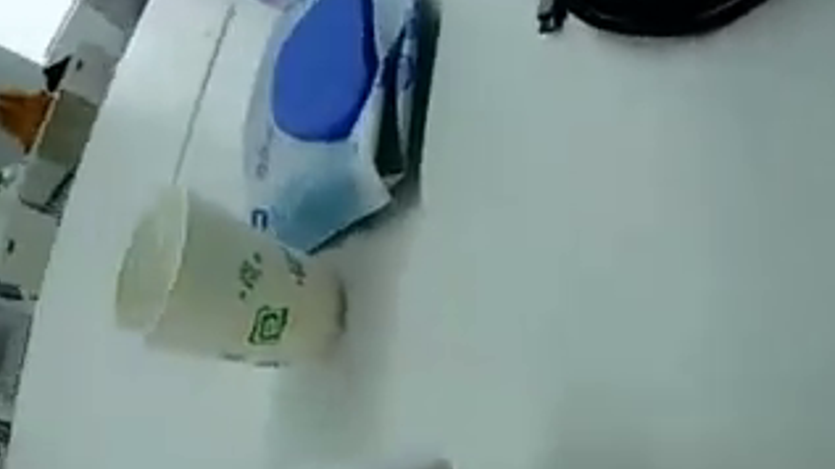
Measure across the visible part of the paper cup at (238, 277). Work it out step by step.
Actual span ≈ 5.4 cm
Edges: (199, 354), (262, 232)
Apparent span = sqrt((262 - 199)^2 + (354 - 232)^2) = 137 px
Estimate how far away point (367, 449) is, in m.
0.214
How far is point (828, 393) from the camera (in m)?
0.107
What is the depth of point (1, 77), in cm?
403.4
